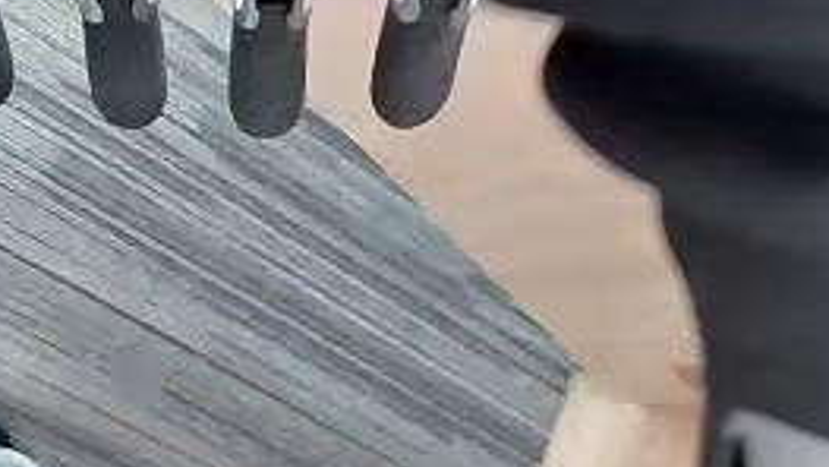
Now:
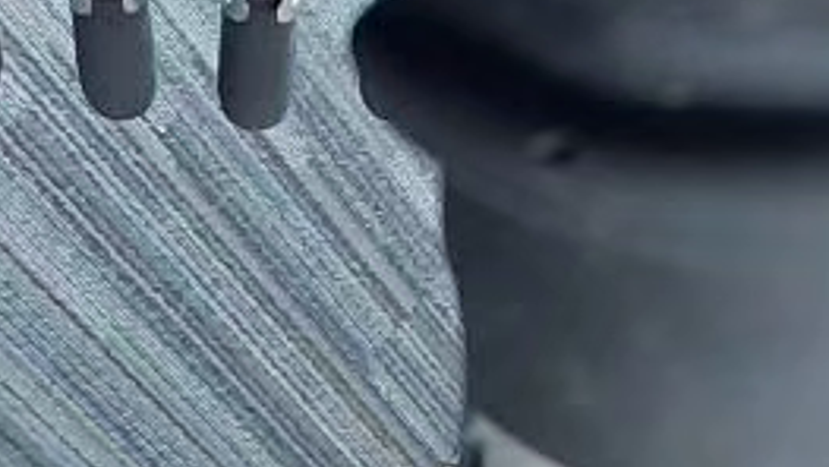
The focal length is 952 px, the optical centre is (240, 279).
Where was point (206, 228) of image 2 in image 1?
[264, 205]
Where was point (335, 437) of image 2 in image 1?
[452, 372]
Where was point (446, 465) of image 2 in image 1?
[568, 366]
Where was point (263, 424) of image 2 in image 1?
[378, 381]
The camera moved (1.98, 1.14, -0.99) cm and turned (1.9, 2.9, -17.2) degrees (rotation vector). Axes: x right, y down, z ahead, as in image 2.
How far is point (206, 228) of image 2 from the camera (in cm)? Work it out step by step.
In image 1: (264, 205)
Lens distortion: small
Corrected for the turn = (264, 205) rotated by (-1.9, -2.9, 17.2) degrees = (233, 239)
Shift in x = 233 - 206 = 27 px
Pixels from centre = 233 - 240 = -7 px
Depth = (focal length × move right - pixels from centre × move ahead) / shift = (952 × 1.98 - (-7) × (-0.99)) / 27 = (1884.96 - 6.93) / 27 = 1878.03 / 27 = 69.6 cm
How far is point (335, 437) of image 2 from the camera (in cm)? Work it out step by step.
In image 1: (452, 372)
Lens distortion: small
Corrected for the turn = (452, 372) rotated by (-1.9, -2.9, 17.2) degrees = (362, 454)
Shift in x = 362 - 335 = 27 px
Pixels from centre = 362 - 240 = 122 px
Depth = (focal length × move right - pixels from centre × move ahead) / shift = (952 × 1.98 - 122 × (-0.99)) / 27 = (1884.96 - (-120.78)) / 27 = 2005.74 / 27 = 74.3 cm
